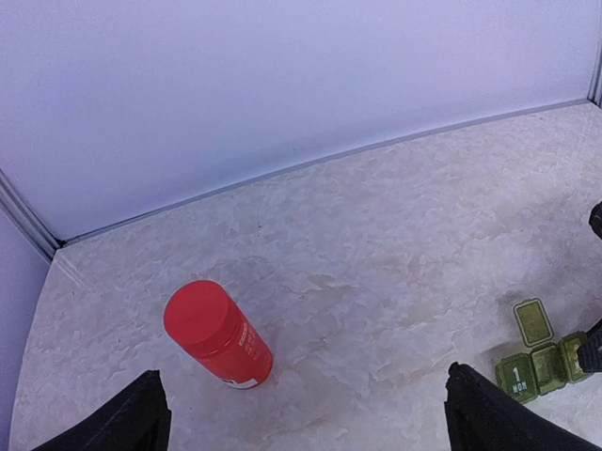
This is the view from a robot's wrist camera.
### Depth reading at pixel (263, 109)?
45.2cm

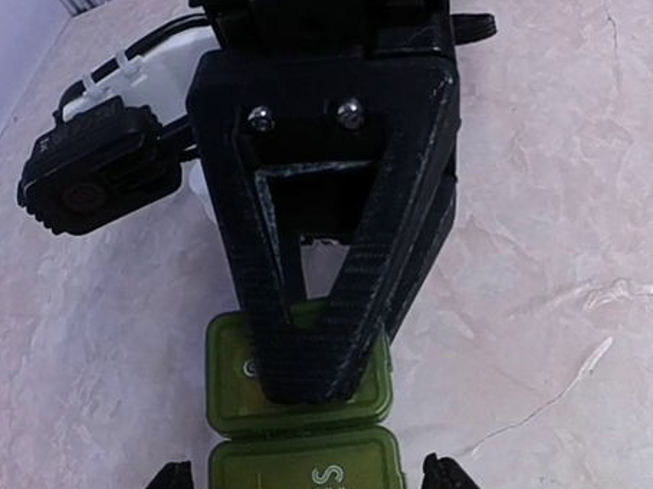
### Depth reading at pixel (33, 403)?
27.8cm

